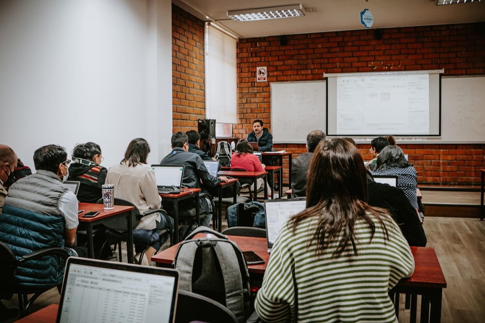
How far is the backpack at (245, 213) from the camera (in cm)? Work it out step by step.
Edges: (226, 214), (265, 214)
Real size: about 28.1 cm
Size in the image = 265 - 226 = 39 px
Focal length: about 400 px
Distance from the camera = focal length * real size / size in the image = 400 * 28.1 / 39 = 288.2 cm
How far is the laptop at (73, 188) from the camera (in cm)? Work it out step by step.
Edges: (63, 183), (80, 183)
Real size: about 13.6 cm
Size in the image = 80 - 63 = 17 px
Distance from the camera = focal length * real size / size in the image = 400 * 13.6 / 17 = 320.0 cm
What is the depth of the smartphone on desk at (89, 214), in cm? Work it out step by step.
Edges: (83, 214), (98, 214)
Real size: about 11.1 cm
Size in the image = 98 - 83 = 15 px
Distance from the camera = focal length * real size / size in the image = 400 * 11.1 / 15 = 296.0 cm
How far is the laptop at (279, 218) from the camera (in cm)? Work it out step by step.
Edges: (269, 199), (269, 252)
Real size: about 28.1 cm
Size in the image = 252 - 199 = 53 px
Distance from the camera = focal length * real size / size in the image = 400 * 28.1 / 53 = 212.1 cm
